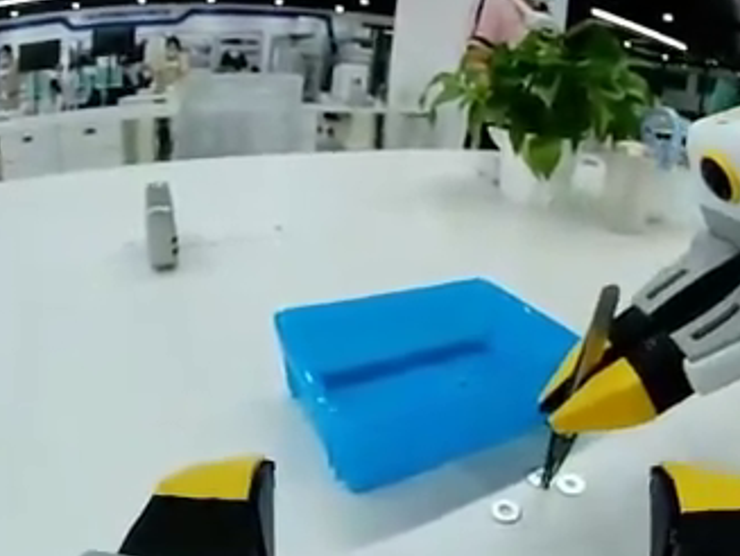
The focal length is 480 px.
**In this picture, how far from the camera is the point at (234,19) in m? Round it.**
4.42 meters

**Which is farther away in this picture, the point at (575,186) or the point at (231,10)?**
the point at (231,10)

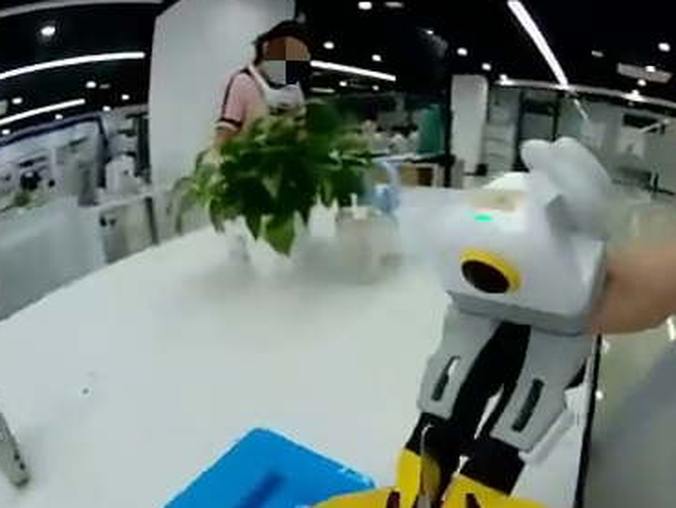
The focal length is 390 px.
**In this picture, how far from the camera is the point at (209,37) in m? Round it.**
2.77 meters

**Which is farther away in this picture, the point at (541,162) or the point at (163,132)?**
the point at (163,132)

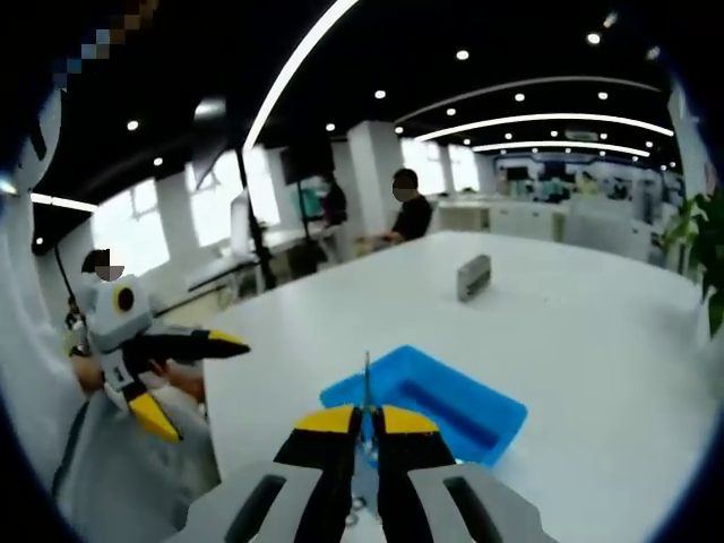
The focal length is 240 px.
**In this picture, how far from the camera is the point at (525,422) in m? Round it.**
0.18 meters

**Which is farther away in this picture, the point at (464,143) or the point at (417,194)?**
the point at (464,143)

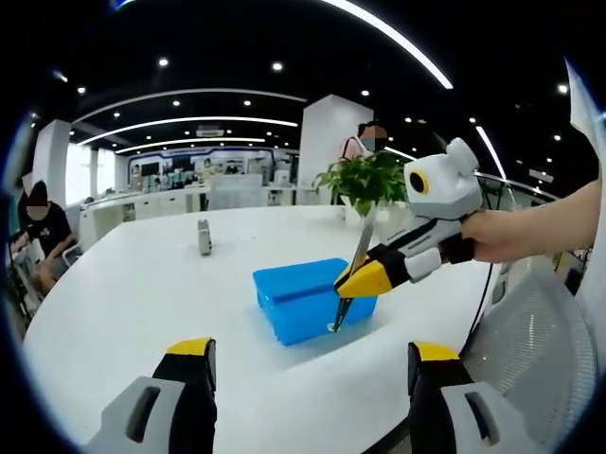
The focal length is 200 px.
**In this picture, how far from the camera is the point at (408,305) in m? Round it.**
0.32 meters

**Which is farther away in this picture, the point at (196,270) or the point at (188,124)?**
the point at (188,124)

